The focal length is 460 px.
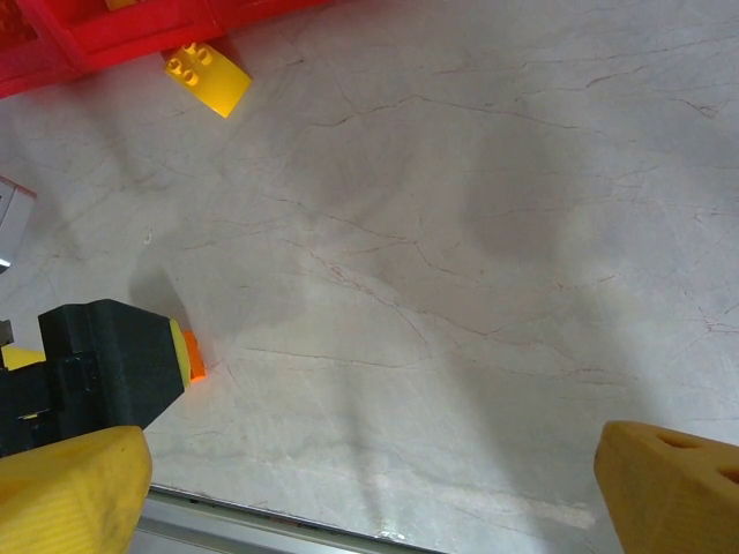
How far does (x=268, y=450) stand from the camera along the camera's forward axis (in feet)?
0.88

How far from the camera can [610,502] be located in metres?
0.09

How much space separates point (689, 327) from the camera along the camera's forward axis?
0.21 meters

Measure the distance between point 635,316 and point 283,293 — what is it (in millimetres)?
189

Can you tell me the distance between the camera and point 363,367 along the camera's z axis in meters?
0.26

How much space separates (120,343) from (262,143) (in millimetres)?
161

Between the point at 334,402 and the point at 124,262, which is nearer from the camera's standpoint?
the point at 334,402

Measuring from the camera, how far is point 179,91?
12.69 inches

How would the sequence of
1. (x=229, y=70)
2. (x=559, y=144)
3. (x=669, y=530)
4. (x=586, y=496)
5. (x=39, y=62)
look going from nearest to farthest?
(x=669, y=530)
(x=586, y=496)
(x=559, y=144)
(x=229, y=70)
(x=39, y=62)

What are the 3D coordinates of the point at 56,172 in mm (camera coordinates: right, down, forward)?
(-244, -84, 356)

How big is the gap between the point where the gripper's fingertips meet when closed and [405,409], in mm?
158

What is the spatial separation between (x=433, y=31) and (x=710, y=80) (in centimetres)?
14.3

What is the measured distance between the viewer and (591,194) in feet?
0.74

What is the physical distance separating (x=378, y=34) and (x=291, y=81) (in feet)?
0.20

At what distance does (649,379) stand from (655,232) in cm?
6.9

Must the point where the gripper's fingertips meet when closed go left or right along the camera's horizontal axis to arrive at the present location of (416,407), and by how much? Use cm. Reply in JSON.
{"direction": "right", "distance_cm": 2.6}

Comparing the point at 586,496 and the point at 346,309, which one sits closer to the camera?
the point at 586,496

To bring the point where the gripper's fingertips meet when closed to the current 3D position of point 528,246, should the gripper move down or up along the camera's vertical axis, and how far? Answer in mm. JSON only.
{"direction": "up", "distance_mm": 52}

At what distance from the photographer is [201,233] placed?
0.992ft

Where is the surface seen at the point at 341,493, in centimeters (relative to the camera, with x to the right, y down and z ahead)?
(-1.3, 12.0, 25.2)

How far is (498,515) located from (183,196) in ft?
0.90

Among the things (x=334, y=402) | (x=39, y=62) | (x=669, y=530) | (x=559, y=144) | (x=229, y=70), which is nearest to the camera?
(x=669, y=530)

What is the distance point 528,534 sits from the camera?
0.22 metres

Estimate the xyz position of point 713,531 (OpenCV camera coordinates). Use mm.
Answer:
(50, 36, 64)

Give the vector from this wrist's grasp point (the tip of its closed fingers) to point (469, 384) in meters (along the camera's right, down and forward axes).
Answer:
(0.053, 0.020, 0.143)

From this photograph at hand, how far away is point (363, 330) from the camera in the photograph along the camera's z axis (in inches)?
10.14

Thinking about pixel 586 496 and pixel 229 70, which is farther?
pixel 229 70
